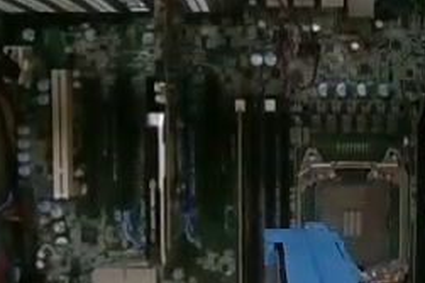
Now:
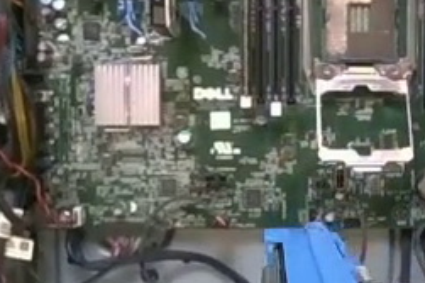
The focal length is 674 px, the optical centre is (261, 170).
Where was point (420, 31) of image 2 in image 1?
[412, 235]
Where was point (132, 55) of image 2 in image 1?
[130, 258]
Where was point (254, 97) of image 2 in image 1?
out of view
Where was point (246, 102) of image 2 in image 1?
out of view
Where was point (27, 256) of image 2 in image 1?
out of view
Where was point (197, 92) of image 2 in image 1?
out of view
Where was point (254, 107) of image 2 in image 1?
out of view
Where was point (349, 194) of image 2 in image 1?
out of view
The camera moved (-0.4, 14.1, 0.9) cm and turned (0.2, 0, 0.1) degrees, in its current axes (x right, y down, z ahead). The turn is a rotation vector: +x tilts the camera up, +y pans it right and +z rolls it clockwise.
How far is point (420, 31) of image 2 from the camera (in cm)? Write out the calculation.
Match in image 1: (412, 235)
Lens distortion: small
Without the rotation = (412, 235) rotated by (-0.2, 0, -0.1) degrees = (412, 237)
Shift in y = 237 - 31 = 206 px
Pixels from centre = 237 - 170 = 67 px
Depth = (focal length · move down - pixels from centre · move ahead) / shift = (674 · 14.1 - 67 · 0.9) / 206 = (9503.4 - 60.3) / 206 = 9443.1 / 206 = 45.8 cm
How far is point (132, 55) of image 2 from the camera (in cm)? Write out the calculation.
Match in image 1: (130, 258)
Lens distortion: small
Without the rotation = (130, 258) rotated by (-0.2, 0, -0.1) degrees = (130, 261)
Shift in y = 261 - 55 = 206 px
Pixels from centre = 261 - 170 = 91 px
Depth = (focal length · move down - pixels from centre · move ahead) / shift = (674 · 14.1 - 91 · 0.9) / 206 = (9503.4 - 81.9) / 206 = 9421.5 / 206 = 45.7 cm
